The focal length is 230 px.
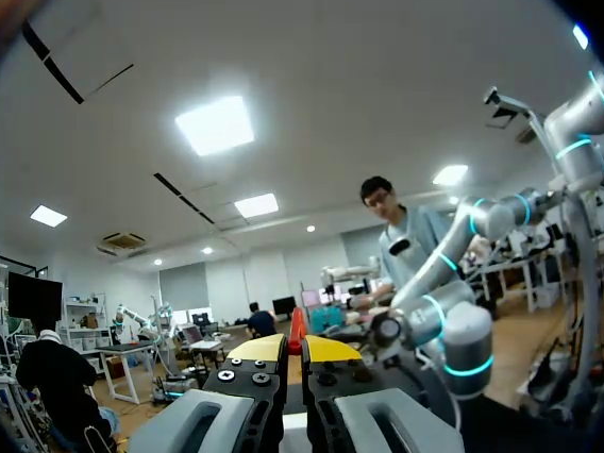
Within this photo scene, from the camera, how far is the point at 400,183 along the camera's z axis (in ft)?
12.310

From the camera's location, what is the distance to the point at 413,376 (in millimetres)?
557

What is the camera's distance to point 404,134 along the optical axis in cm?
243.4

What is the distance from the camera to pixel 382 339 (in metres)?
0.341

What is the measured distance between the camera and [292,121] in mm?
1974

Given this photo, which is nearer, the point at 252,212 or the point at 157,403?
the point at 157,403

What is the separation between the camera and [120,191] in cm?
204.1

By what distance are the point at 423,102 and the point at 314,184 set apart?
1.913 metres

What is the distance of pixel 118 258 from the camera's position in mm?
3637

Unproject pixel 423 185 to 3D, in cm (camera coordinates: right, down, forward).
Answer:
(244.3, -85.1, 402.0)

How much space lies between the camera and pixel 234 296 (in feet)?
15.751

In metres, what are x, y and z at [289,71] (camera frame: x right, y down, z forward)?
(-0.087, -1.177, 1.415)

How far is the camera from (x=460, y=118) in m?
2.132

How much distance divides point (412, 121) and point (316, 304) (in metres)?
3.691

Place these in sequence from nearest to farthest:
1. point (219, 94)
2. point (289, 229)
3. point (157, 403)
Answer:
point (219, 94)
point (157, 403)
point (289, 229)

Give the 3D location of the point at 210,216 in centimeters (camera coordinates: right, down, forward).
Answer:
(-147.3, -17.5, 341.3)

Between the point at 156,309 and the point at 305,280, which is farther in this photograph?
the point at 305,280

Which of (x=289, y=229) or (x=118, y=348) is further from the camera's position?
(x=289, y=229)

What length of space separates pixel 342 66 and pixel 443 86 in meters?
1.163

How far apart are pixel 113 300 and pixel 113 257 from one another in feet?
3.166

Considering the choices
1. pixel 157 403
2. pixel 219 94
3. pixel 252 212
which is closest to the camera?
pixel 219 94

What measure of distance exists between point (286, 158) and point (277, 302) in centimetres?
312.8

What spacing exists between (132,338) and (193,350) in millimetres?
1395
